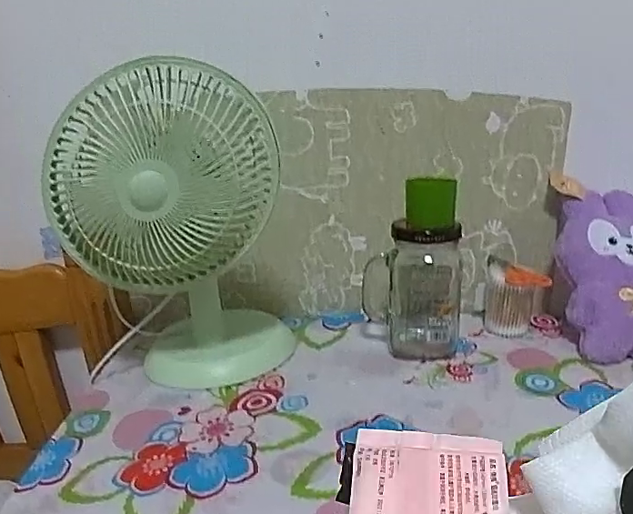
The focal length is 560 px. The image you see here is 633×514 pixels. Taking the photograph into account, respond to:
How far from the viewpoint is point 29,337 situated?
725mm

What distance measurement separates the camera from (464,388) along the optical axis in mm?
515

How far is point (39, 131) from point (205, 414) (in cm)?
46.0

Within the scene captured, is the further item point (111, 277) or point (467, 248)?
point (467, 248)

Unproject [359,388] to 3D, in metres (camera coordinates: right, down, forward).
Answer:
(0.041, 0.126, 0.529)

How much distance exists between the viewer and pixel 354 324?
68.2 cm

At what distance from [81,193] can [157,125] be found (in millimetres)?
89

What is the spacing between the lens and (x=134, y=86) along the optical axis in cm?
44.4

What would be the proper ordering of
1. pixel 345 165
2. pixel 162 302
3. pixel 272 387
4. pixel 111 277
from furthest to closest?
1. pixel 162 302
2. pixel 345 165
3. pixel 272 387
4. pixel 111 277

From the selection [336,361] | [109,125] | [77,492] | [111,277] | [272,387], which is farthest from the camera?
[336,361]

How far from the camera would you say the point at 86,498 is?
395 mm

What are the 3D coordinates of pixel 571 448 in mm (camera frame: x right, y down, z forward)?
(65, 47, 126)

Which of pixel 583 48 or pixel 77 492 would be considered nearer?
pixel 77 492

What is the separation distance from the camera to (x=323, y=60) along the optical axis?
2.114 ft

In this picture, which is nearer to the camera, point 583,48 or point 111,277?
point 111,277

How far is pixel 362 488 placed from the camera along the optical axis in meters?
0.12

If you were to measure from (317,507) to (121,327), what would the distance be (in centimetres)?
44.6

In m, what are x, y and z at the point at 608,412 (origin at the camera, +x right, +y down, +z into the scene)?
(0.073, 0.036, 0.123)

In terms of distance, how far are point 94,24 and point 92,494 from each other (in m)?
0.56

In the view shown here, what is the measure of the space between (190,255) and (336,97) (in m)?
0.28

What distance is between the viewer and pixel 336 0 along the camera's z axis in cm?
62.3

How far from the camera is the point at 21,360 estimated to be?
736mm
